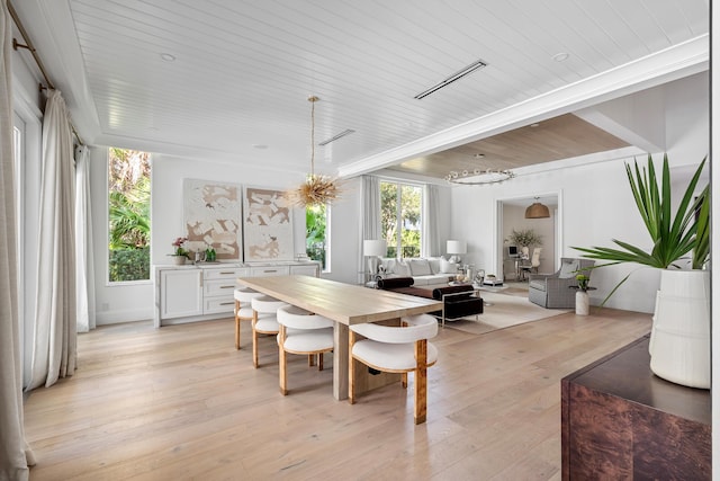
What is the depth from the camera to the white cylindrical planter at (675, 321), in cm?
117.5
